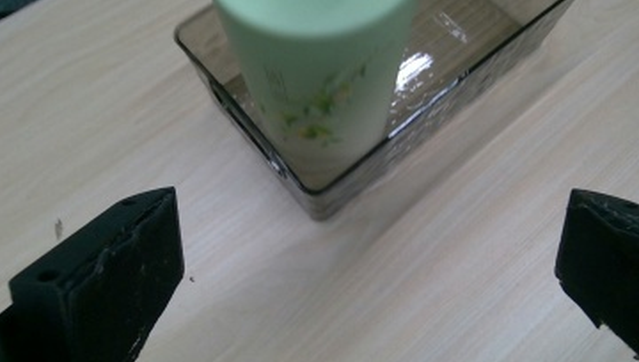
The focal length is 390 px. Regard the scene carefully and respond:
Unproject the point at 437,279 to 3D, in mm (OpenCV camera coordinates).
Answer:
(84, 70, 271)

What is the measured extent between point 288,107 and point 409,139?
0.382 feet

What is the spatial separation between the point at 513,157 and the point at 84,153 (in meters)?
0.346

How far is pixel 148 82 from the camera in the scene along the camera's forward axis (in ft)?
1.114

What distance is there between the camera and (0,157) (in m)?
0.323

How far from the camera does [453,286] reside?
0.269 metres

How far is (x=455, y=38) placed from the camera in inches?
13.34

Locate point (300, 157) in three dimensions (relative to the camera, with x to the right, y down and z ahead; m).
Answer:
(-0.010, -0.013, 0.213)

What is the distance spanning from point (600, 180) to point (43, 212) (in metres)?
0.432

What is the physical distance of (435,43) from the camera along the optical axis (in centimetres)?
33.8

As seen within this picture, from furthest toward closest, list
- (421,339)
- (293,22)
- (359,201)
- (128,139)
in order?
(128,139) → (359,201) → (421,339) → (293,22)

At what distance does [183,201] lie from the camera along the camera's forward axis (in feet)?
0.986

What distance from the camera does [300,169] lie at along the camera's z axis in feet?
0.747

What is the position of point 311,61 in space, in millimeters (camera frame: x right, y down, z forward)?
(-3, -42, 134)

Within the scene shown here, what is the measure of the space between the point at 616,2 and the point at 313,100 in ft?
1.187

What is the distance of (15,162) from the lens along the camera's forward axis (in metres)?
0.320

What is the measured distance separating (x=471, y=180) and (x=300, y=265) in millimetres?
146

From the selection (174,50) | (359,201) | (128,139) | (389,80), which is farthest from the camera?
(174,50)

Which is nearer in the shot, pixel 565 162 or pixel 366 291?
pixel 366 291

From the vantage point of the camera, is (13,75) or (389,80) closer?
(389,80)

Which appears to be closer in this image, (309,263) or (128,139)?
(309,263)

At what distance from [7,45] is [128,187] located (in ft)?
0.644

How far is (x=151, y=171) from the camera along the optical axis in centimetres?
31.0
